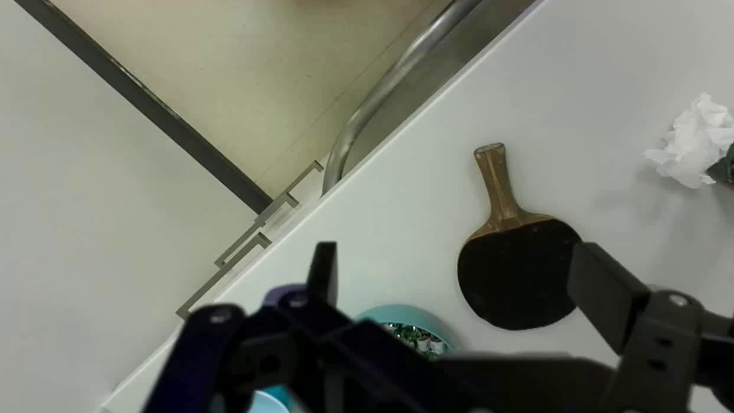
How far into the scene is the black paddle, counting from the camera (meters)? 0.51m
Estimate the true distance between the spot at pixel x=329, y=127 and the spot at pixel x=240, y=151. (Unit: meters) 0.32m
